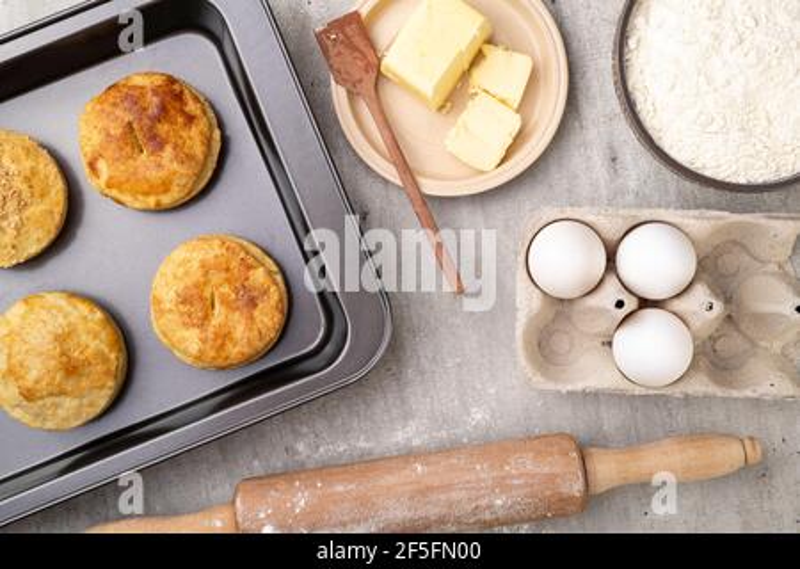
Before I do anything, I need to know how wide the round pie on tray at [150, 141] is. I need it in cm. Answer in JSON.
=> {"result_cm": 8.0}
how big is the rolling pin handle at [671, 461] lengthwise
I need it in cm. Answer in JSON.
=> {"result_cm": 10.0}
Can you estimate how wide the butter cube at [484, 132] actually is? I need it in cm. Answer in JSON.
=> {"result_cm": 3.3}
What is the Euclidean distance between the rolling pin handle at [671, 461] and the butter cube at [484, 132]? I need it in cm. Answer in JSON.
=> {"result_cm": 21.9}
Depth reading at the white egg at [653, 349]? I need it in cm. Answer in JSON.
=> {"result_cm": 70.5}
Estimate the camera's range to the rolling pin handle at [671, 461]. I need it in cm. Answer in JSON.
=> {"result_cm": 73.7}
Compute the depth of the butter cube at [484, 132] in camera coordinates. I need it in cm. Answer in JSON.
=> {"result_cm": 75.9}
